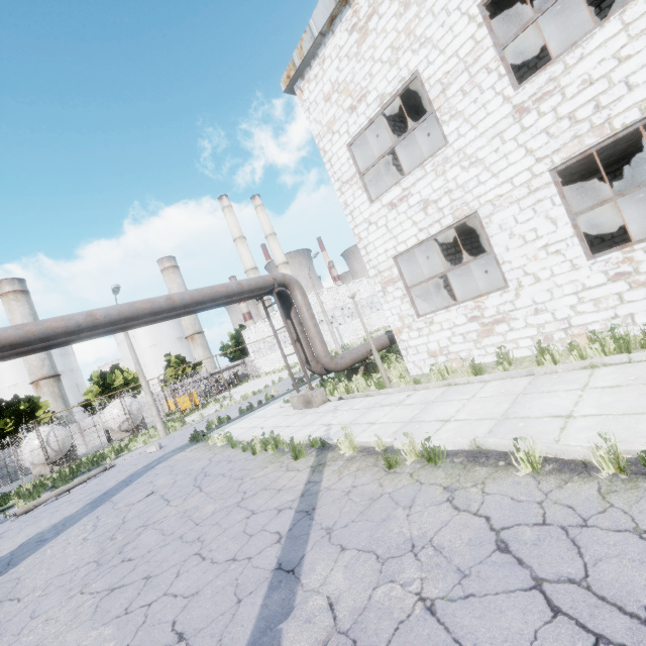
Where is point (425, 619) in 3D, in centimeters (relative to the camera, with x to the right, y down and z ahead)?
(82, 237, 258)

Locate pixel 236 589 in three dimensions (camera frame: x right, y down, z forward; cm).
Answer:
(-102, 315, 381)

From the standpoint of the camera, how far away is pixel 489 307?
8.62 metres

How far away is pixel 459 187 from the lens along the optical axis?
8359 millimetres

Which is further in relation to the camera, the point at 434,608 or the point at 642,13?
the point at 642,13

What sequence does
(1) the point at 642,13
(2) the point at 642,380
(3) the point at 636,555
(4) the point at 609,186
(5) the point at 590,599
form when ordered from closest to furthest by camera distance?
1. (5) the point at 590,599
2. (3) the point at 636,555
3. (2) the point at 642,380
4. (1) the point at 642,13
5. (4) the point at 609,186

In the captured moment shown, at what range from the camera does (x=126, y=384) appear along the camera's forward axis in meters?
48.1

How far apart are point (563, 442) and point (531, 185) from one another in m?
5.80

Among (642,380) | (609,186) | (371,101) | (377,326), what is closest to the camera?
(642,380)

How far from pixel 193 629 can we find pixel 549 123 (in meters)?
10.2

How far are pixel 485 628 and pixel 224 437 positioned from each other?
1111cm

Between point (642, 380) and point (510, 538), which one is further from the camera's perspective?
point (642, 380)

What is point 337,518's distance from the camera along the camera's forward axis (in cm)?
444

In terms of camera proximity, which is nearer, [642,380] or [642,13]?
[642,380]

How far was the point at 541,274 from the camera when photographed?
756 cm

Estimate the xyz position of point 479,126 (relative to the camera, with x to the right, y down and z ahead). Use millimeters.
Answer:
(3730, -4665, 7676)

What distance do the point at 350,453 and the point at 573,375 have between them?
4.43 metres

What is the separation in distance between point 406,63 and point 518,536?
34.2ft

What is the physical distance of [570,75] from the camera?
6332 mm

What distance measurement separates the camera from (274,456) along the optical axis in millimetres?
8234

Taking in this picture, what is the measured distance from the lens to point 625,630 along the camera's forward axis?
2.02 m

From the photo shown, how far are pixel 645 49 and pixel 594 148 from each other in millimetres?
1523

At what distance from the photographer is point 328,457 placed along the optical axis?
6734 millimetres
